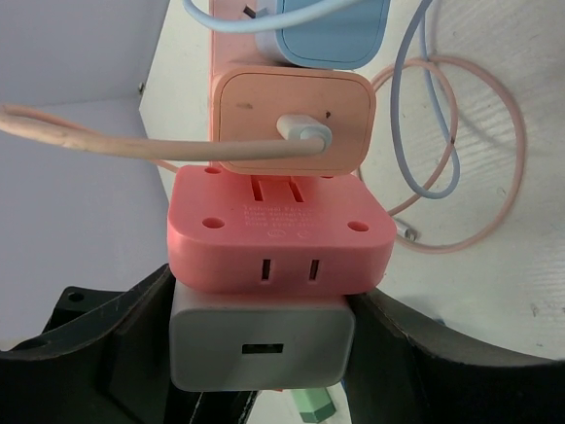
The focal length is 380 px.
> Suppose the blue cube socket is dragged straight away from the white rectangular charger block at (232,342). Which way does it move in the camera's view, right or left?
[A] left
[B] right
B
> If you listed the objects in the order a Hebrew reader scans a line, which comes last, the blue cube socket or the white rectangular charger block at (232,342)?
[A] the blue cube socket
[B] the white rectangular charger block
B
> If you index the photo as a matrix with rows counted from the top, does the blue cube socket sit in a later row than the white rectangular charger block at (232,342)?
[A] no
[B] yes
A
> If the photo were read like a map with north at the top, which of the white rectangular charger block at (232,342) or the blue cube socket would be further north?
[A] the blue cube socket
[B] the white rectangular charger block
A
